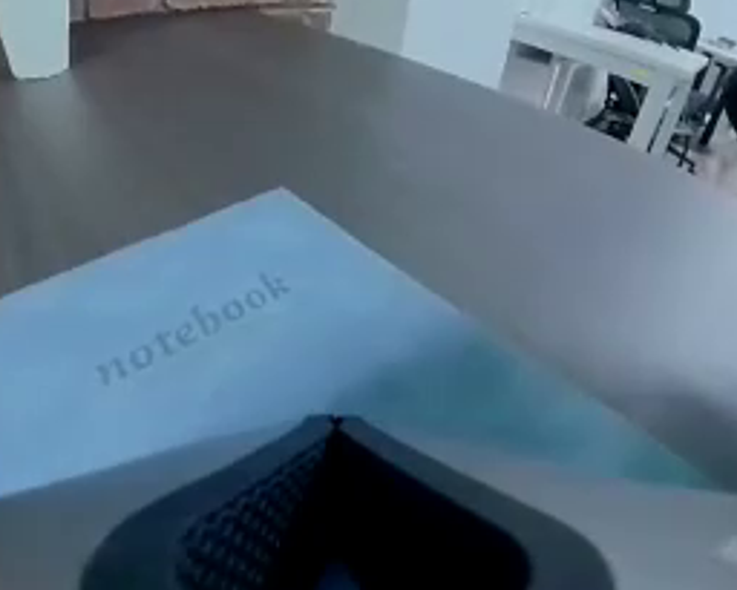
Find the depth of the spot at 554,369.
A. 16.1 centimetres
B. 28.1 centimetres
A. 16.1 centimetres
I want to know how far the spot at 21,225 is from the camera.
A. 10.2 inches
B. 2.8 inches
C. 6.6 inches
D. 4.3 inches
C. 6.6 inches
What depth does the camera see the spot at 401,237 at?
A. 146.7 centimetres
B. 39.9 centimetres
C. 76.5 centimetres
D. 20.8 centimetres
D. 20.8 centimetres
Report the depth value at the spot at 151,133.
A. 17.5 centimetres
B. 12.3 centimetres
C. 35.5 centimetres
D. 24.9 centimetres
D. 24.9 centimetres
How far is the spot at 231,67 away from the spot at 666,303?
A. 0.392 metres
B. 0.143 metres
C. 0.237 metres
A. 0.392 metres
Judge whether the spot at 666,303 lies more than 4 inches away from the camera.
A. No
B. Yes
B. Yes
